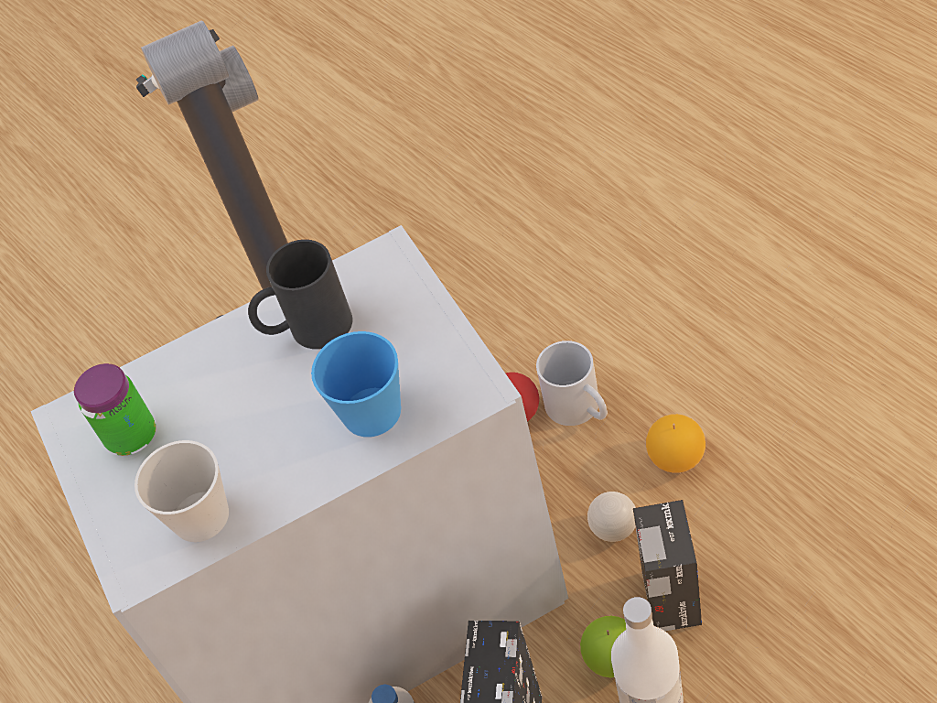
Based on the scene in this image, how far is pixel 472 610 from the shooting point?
182.1 centimetres

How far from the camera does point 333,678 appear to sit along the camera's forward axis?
177.5cm

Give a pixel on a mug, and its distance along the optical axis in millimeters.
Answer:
(566, 371), 2114 millimeters

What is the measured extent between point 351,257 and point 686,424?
545mm

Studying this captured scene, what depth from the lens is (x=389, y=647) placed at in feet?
5.864

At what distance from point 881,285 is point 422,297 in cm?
82.0

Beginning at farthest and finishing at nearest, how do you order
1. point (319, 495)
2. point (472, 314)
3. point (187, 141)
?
point (187, 141), point (472, 314), point (319, 495)

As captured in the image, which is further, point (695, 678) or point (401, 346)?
point (695, 678)

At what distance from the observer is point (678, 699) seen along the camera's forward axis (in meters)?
1.717

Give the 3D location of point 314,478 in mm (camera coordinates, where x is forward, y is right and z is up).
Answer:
(1540, -162, -133)

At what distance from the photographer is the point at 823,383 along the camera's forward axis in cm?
206.3

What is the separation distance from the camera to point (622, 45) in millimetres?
2543

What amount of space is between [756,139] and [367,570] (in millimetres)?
1092

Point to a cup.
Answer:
(358, 378)

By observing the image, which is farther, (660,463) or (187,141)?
(187,141)

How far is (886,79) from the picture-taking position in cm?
239.3

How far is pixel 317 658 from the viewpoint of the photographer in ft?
5.657

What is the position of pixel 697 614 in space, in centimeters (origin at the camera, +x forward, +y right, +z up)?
(185.1, 29.0, -33.3)

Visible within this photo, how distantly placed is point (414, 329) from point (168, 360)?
11.25 inches
